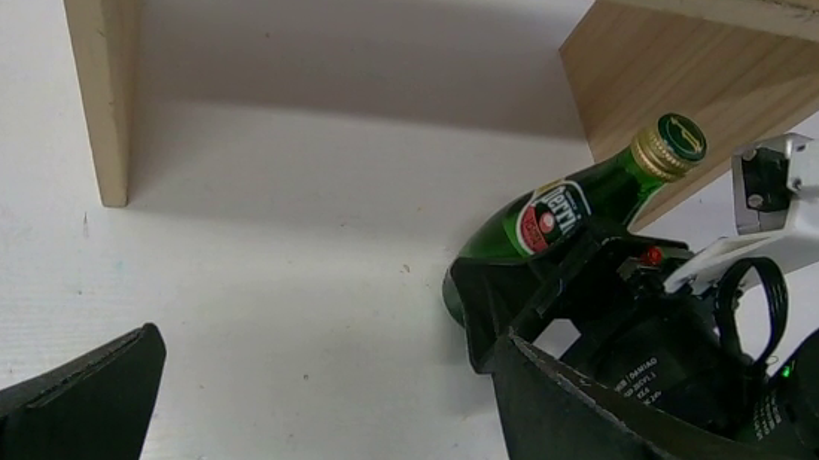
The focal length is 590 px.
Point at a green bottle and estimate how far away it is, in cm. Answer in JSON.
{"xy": [611, 189], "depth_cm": 27.8}
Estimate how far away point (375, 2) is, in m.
0.497
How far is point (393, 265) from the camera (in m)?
0.397
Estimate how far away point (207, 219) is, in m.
0.371
